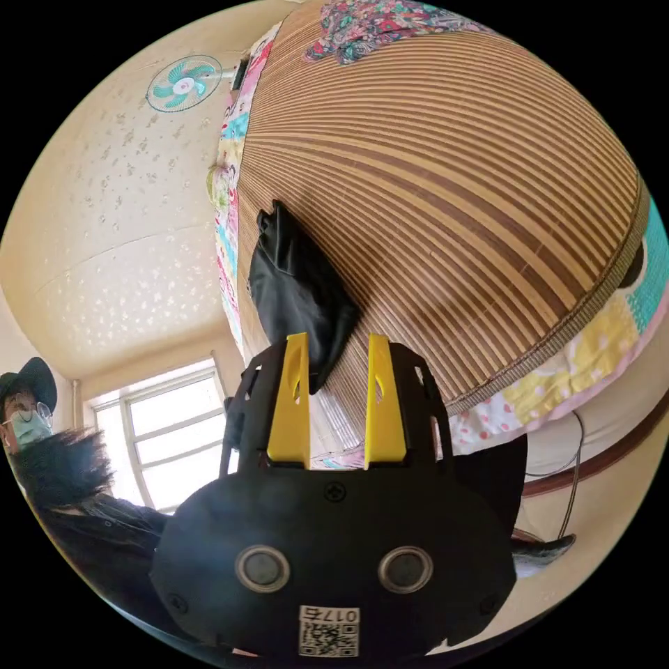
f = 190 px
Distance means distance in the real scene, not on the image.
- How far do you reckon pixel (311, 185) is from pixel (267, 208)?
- 190 mm
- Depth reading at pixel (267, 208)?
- 369 mm
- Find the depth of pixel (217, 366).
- 1852 mm
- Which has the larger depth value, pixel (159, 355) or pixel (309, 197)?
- pixel (159, 355)
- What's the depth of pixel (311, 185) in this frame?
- 237 mm
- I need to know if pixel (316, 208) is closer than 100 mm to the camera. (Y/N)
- N
